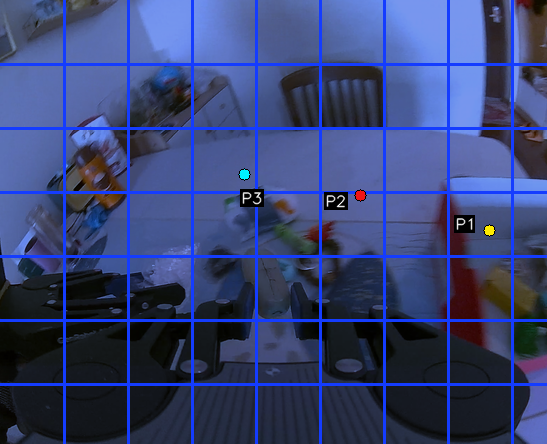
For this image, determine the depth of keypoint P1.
27.9 cm from the camera.
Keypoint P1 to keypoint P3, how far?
Around 47.8 cm.
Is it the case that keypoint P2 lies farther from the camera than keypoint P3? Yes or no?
no
